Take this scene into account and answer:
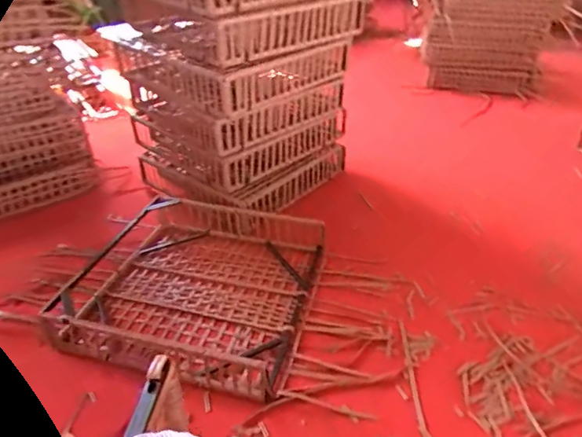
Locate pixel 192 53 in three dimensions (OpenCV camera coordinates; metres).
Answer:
(-0.324, -0.538, 1.474)

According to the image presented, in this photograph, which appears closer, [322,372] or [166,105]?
[322,372]

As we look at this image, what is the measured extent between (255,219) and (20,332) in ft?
2.65

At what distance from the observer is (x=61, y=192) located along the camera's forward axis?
6.188 ft

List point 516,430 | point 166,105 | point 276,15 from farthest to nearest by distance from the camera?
point 166,105
point 276,15
point 516,430

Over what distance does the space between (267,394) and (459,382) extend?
485mm

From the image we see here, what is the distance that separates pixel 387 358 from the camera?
1.19 meters

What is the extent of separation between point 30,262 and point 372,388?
1.15 m

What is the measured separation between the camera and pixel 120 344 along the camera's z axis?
3.967 ft

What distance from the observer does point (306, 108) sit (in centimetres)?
175.1

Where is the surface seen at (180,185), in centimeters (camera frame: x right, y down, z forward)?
(-48.3, -14.6, 196.5)

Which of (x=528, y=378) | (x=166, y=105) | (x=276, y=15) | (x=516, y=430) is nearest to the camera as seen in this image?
(x=516, y=430)

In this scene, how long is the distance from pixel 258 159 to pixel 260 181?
0.275ft

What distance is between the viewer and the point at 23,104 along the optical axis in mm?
1945

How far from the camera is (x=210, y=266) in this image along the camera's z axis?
1.52m

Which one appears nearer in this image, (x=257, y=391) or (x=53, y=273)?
(x=257, y=391)

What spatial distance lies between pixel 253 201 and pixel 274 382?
2.401 feet

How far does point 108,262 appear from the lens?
1.55 metres

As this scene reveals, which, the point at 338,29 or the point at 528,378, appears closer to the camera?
the point at 528,378

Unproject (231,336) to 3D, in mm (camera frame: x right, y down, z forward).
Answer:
(-169, 332, 1274)

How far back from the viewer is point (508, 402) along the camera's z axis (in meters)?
1.09

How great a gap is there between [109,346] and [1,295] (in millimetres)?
418

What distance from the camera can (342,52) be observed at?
172.0 centimetres
